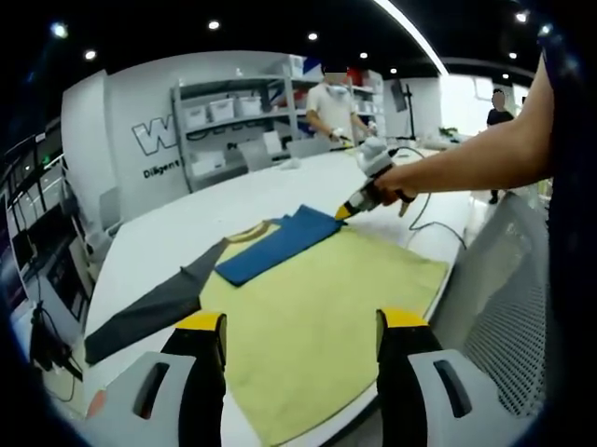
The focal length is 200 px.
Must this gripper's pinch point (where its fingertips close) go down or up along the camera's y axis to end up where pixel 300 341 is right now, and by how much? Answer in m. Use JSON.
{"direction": "down", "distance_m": 0.097}

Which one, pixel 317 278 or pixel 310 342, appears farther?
pixel 317 278

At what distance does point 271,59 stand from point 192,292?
3681 mm

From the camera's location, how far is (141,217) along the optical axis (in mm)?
796

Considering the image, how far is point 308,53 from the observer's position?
280.1cm

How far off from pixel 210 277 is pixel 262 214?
28.6 centimetres

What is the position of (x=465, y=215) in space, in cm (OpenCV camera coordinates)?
(45.9, -2.1, 41.8)

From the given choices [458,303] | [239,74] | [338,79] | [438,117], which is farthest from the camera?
[438,117]

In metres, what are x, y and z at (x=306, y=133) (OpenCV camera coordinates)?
(0.067, -1.581, 3.266)

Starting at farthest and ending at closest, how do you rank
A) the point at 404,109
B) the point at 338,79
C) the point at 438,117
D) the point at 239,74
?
the point at 438,117
the point at 239,74
the point at 404,109
the point at 338,79

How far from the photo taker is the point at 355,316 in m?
0.238

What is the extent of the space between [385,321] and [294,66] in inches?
128.47

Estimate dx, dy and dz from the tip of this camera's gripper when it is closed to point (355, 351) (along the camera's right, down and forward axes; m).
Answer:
(0.065, 0.101, 0.067)

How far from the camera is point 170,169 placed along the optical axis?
2128mm

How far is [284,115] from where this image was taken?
3.014 m

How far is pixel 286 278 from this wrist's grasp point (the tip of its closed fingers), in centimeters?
20.5

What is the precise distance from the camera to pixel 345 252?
36.7cm

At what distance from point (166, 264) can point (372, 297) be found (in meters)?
0.459

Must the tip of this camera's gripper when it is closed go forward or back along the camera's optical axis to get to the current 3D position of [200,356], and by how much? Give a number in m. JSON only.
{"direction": "back", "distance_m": 0.063}

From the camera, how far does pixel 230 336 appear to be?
0.736ft

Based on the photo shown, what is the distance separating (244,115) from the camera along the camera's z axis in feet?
6.669

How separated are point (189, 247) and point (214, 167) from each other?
6.191 ft

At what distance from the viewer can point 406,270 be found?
296 mm

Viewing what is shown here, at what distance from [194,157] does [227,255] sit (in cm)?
216.7

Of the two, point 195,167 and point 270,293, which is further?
point 195,167

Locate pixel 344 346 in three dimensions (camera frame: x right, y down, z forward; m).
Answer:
(0.050, 0.148, 0.200)

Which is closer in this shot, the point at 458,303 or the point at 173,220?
the point at 458,303
